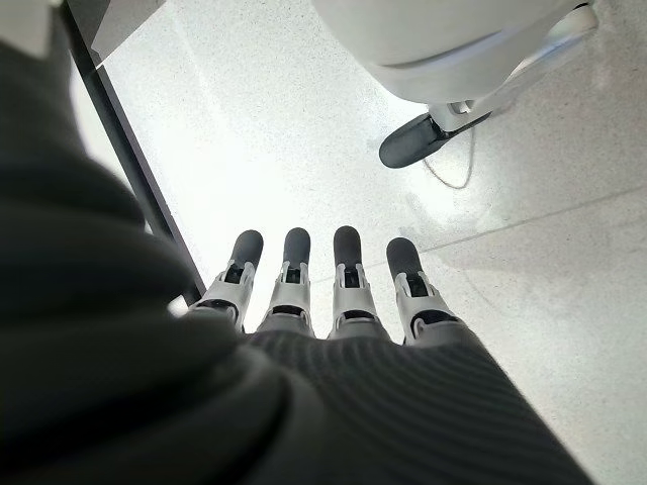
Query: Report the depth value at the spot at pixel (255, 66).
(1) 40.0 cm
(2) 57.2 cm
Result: (2) 57.2 cm
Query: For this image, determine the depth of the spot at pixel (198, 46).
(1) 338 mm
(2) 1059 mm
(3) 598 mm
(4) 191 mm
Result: (3) 598 mm
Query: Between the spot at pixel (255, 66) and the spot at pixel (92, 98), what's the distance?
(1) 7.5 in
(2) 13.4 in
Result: (2) 13.4 in
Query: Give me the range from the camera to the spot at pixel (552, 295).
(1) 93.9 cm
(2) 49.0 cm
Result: (2) 49.0 cm
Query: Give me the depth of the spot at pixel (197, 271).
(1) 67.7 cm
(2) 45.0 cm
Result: (1) 67.7 cm
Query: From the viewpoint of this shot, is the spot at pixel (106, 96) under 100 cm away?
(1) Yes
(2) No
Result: (1) Yes
